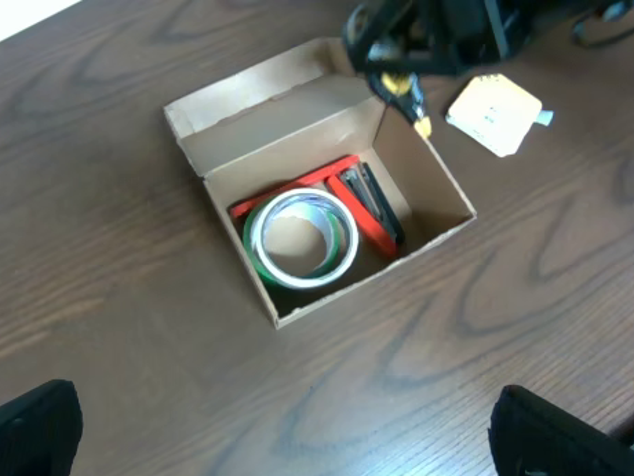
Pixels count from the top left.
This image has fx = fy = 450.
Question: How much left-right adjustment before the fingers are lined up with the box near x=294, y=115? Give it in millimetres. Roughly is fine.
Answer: 11 mm right

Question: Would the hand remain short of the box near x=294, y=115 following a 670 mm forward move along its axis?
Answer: No

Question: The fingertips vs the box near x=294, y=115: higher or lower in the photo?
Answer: Lower

